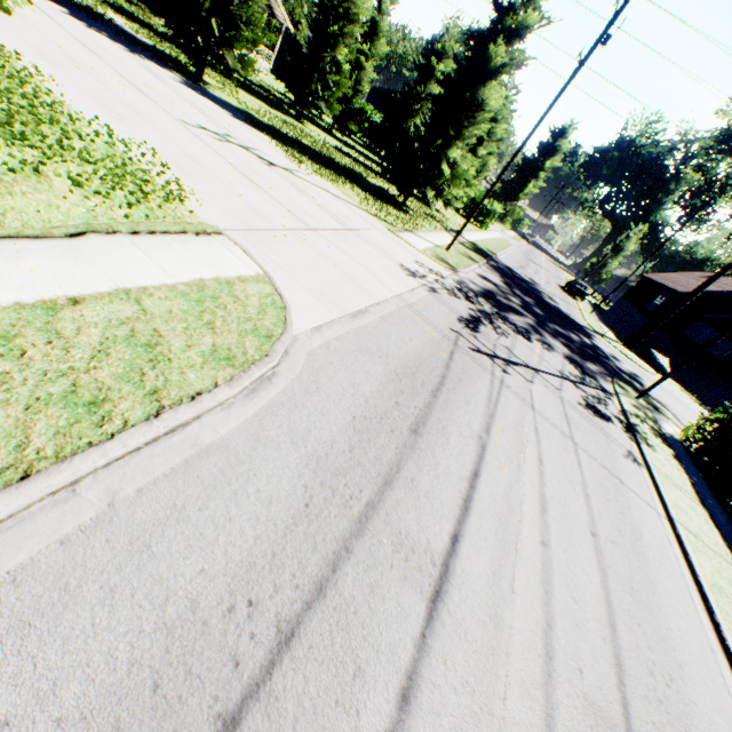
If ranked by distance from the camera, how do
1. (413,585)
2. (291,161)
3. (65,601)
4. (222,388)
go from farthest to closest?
(291,161) > (222,388) > (413,585) > (65,601)

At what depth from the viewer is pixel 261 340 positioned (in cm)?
567

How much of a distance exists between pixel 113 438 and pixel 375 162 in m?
34.3

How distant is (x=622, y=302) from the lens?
4759cm

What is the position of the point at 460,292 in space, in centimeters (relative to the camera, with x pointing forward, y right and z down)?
(1484, 383, -299)

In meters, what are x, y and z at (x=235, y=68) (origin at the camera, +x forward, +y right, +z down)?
(16.80, -6.01, -13.67)

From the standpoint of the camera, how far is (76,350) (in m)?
3.88

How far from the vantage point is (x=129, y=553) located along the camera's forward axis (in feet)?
9.74

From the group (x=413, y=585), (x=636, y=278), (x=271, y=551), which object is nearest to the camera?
(x=271, y=551)

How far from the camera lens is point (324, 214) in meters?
12.7

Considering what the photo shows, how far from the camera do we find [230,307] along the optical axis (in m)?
5.86

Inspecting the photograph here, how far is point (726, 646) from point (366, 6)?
103ft

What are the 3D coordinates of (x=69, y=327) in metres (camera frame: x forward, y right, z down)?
(4.04, -3.28, -0.42)

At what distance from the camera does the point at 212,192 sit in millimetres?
9000

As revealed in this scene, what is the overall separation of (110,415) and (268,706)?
2.84 meters

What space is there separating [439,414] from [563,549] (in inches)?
117

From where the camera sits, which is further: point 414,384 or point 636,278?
point 636,278

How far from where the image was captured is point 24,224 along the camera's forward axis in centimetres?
495

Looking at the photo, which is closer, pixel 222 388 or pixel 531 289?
pixel 222 388

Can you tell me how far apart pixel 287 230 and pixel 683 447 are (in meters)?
18.0

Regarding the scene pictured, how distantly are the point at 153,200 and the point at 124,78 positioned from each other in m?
8.53

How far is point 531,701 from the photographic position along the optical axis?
3842 mm

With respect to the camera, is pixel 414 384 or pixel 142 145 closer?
pixel 414 384
